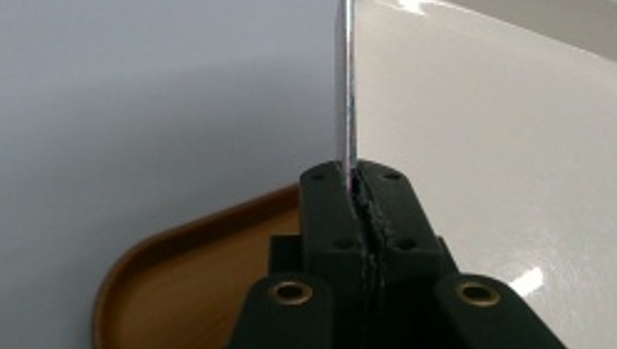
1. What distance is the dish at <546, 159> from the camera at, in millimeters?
Approx. 174 mm.
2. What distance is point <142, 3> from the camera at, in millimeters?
Approx. 267 mm.
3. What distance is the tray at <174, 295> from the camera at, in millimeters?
Approx. 191 mm.
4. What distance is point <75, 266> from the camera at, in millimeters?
Approx. 189 mm.
